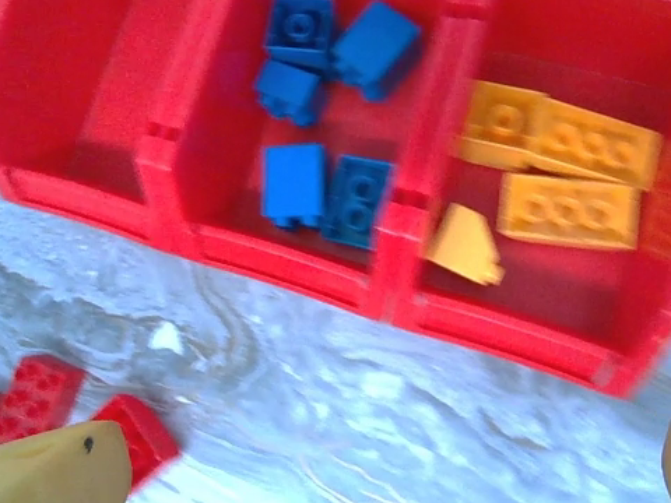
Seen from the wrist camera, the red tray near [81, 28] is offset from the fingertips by 19 centimeters to the left.
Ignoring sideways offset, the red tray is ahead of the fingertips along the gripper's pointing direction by 28 centimeters.
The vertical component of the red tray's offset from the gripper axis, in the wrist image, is 5 centimeters up.
